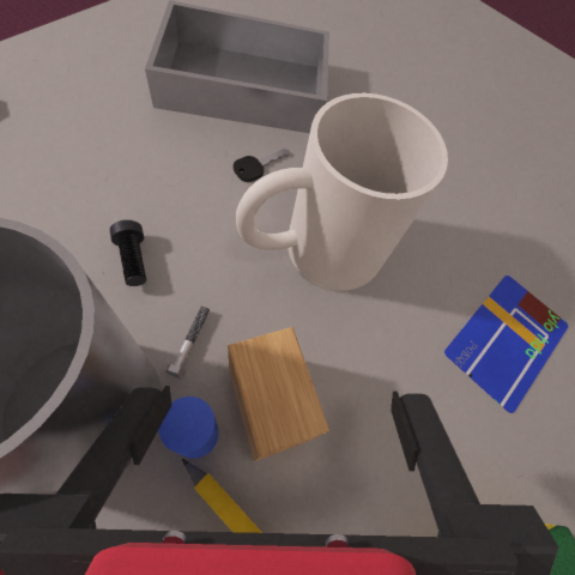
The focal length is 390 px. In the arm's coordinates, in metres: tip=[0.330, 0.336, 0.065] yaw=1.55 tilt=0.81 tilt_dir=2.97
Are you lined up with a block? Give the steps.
Block: pixel (274, 393)
Where the gripper would land if it went straight down: (276, 406)
Offset right in the image ≈ -0.001 m
Offset up in the image ≈ 0.006 m
Image right, in the arm's axes = (cos(yaw), sin(yaw)) = (cos(1.55), sin(1.55)) = (0.021, 1.000)
Image up, in the arm's axes = (-sin(yaw), cos(yaw)) = (-1.000, 0.021)
Move = offset right × image right + offset up × image up = -0.001 × (0.021, 1.000) + 0.006 × (-1.000, 0.021) = (-0.006, -0.001) m
Goal = tip + move = (0.330, 0.336) + (-0.006, -0.001) = (0.324, 0.335) m
Length of the move = √((-0.006)² + (-0.001)²) = 0.006 m
Lined up (within 0.02 m)? 0.006 < 0.02, so yes
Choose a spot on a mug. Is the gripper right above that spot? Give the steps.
Mug: pixel (340, 210)
Where the gripper would land if it went straight down: (276, 406)
Offset right in the image ≈ 0.023 m
Offset up in the image ≈ 0.089 m
Image right, in the arm's axes = (cos(yaw), sin(yaw)) = (cos(1.55), sin(1.55)) = (0.021, 1.000)
Image up, in the arm's axes = (-sin(yaw), cos(yaw)) = (-1.000, 0.021)
Move = offset right × image right + offset up × image up = 0.023 × (0.021, 1.000) + 0.089 × (-1.000, 0.021) = (-0.089, 0.025) m
Goal = tip + move = (0.330, 0.336) + (-0.089, 0.025) = (0.241, 0.361) m
Length of the move = √((-0.089)² + 0.025²) = 0.092 m
Lined up (within 0.02 m)? 0.092 ≥ 0.02, so no
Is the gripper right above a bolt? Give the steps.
Bolt: pixel (187, 344)
Where the gripper would land if it went straight down: (276, 406)
Offset right in the image ≈ -0.048 m
Offset up in the image ≈ 0.038 m
Image right, in the arm's axes = (cos(yaw), sin(yaw)) = (cos(1.55), sin(1.55)) = (0.021, 1.000)
Image up, in the arm's axes = (-sin(yaw), cos(yaw)) = (-1.000, 0.021)
Move = offset right × image right + offset up × image up = -0.048 × (0.021, 1.000) + 0.038 × (-1.000, 0.021) = (-0.039, -0.047) m
Goal = tip + move = (0.330, 0.336) + (-0.039, -0.047) = (0.291, 0.289) m
Length of the move = √((-0.039)² + (-0.047)²) = 0.061 m
Lined up (within 0.02 m)? 0.061 ≥ 0.02, so no
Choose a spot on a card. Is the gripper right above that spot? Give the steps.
Card: pixel (507, 343)
Where the gripper would land if it went straight down: (276, 406)
Offset right in the image ≈ 0.155 m
Offset up in the image ≈ 0.056 m
Image right, in the arm's axes = (cos(yaw), sin(yaw)) = (cos(1.55), sin(1.55)) = (0.021, 1.000)
Image up, in the arm's axes = (-sin(yaw), cos(yaw)) = (-1.000, 0.021)
Move = offset right × image right + offset up × image up = 0.155 × (0.021, 1.000) + 0.056 × (-1.000, 0.021) = (-0.053, 0.156) m
Goal = tip + move = (0.330, 0.336) + (-0.053, 0.156) = (0.277, 0.492) m
Length of the move = √((-0.053)² + 0.156²) = 0.165 m
Lined up (within 0.02 m)? 0.165 ≥ 0.02, so no
